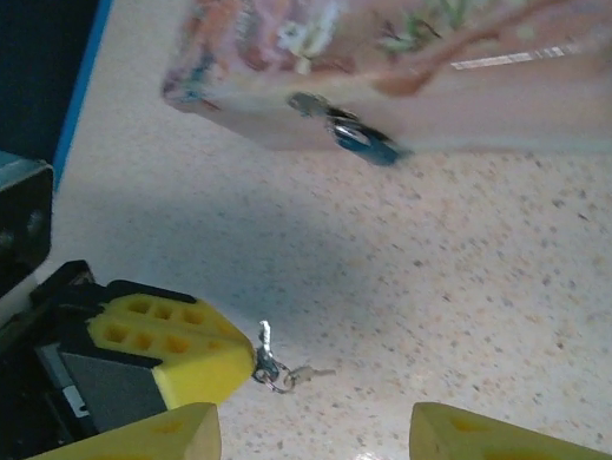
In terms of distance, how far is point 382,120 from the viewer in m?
0.21

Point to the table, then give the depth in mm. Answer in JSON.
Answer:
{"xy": [541, 321], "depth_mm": 193}

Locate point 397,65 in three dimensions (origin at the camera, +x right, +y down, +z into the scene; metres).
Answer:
(0.033, -0.059, 0.169)

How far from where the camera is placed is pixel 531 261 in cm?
20.2

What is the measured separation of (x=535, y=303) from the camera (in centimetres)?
19.6

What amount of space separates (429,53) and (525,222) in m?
0.09

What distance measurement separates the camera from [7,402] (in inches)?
6.13

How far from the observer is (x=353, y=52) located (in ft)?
0.61

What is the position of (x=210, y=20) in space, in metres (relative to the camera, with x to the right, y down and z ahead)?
(-0.054, -0.118, 0.267)

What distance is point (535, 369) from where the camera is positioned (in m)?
0.19

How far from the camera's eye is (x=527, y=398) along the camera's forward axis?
190 millimetres

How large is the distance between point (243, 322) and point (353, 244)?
0.335ft

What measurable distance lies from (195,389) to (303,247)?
141mm

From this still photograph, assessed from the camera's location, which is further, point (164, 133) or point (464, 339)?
point (164, 133)

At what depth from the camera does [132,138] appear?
50.6 centimetres

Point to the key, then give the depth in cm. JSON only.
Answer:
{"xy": [278, 373], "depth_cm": 19.1}

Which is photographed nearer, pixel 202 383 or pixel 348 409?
pixel 202 383

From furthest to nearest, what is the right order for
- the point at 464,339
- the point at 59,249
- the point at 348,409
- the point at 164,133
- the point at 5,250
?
the point at 59,249 → the point at 164,133 → the point at 348,409 → the point at 464,339 → the point at 5,250

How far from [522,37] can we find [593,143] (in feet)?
0.24
